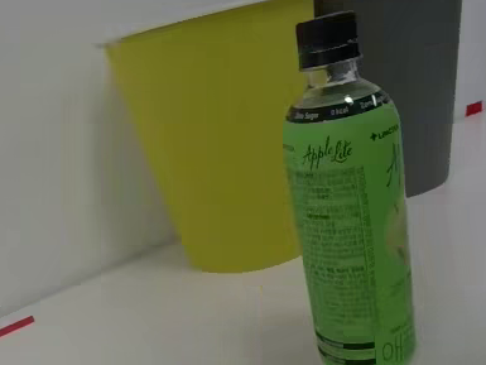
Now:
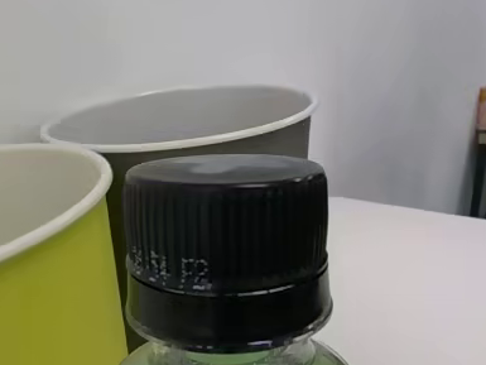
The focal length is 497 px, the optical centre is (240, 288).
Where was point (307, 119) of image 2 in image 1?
out of view
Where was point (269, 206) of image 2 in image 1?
moved
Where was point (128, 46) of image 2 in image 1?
out of view
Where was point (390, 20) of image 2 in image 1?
out of view
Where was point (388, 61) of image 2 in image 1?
out of view
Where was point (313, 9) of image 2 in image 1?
out of view
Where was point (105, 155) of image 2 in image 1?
out of view
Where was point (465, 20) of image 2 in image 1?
out of view
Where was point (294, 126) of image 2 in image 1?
out of view
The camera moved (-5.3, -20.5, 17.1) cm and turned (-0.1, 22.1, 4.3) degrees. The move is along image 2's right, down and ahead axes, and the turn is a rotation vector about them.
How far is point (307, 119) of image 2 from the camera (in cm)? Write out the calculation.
In image 1: out of view, so can't triangulate
Depth ≈ 34.6 cm
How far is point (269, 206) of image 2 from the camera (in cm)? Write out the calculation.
In image 1: it moved, so can't triangulate
Depth ≈ 7.7 cm
